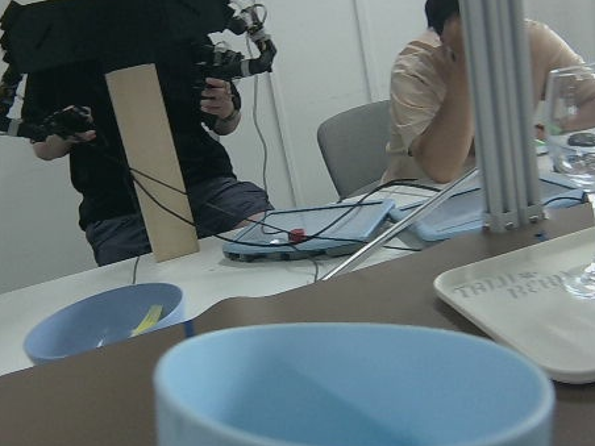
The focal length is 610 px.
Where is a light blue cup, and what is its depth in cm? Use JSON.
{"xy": [348, 419], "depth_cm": 18.3}
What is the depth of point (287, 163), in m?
2.630
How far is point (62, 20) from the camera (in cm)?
113.9
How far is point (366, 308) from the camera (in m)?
0.612
